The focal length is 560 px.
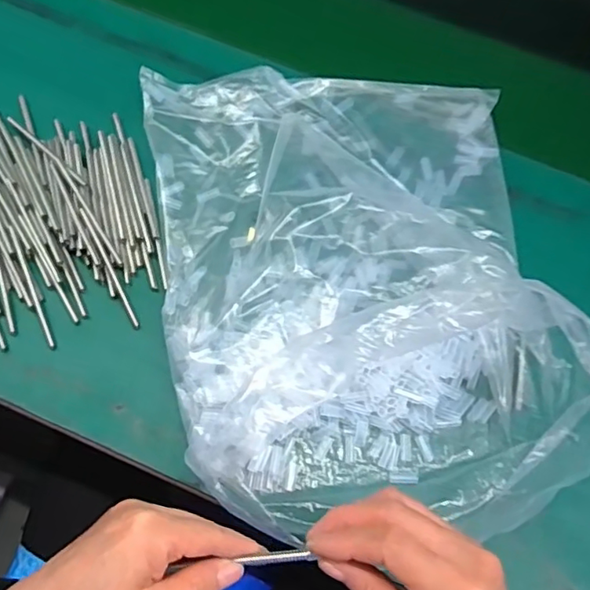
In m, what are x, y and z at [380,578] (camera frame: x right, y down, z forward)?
(0.044, 0.149, 0.286)

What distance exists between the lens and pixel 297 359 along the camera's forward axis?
0.406m

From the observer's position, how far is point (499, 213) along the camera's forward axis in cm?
52.4

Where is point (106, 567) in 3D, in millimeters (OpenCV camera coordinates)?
(-88, 128, 240)

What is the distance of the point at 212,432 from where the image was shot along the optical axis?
391mm

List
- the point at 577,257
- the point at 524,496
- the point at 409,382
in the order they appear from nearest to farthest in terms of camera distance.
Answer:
the point at 524,496 < the point at 409,382 < the point at 577,257

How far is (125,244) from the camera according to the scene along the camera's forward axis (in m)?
0.459

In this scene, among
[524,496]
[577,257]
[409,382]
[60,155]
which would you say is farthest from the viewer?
[577,257]

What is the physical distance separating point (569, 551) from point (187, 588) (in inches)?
11.81

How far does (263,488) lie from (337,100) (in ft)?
1.157

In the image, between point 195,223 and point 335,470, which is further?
point 195,223

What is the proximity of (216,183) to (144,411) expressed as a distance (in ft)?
0.671

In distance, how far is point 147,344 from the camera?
43.7 cm

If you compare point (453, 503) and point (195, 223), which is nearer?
point (453, 503)

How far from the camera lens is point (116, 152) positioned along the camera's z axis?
1.602ft

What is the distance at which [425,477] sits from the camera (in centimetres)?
42.4

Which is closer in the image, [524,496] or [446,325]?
[446,325]

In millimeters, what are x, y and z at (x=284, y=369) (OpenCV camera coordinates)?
(-9, 54, 399)

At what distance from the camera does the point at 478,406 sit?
1.496ft

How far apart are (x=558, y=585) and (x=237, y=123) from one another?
44.7 centimetres

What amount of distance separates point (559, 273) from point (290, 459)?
0.295 meters

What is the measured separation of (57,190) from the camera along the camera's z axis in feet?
1.512

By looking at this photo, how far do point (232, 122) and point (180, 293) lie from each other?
0.169 metres
